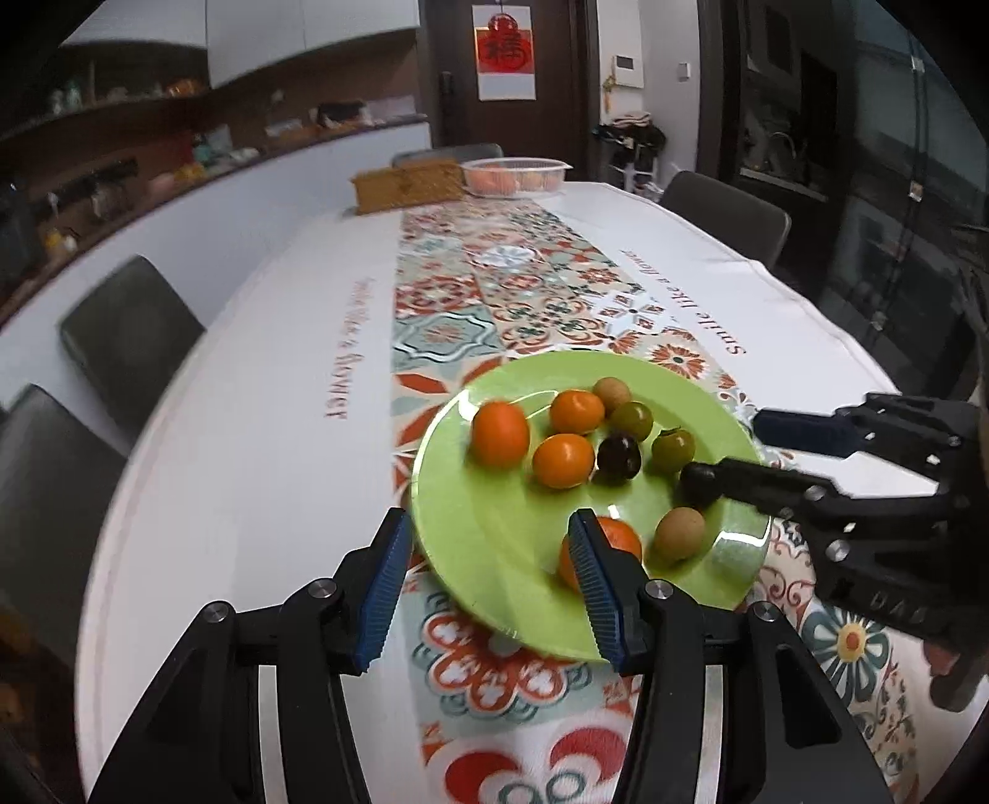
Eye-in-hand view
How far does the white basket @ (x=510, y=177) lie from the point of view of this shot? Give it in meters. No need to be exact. The depth is 0.74 m.
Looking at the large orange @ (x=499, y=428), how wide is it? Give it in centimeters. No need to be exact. Probably around 3 cm.
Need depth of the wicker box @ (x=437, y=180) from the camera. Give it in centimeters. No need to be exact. 74 cm or so.
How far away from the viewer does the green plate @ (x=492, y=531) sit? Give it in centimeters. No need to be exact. 20 cm or so.
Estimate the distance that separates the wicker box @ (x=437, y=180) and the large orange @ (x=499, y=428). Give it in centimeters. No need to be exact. Roughly 77 cm.
